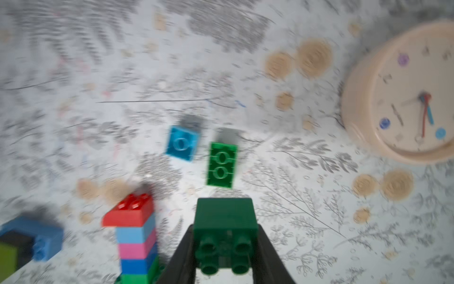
where is the peach clock relative to the camera? answer as x, y, z in millimetres, using x right, y down, z forward. Answer: (175, -30, 160)
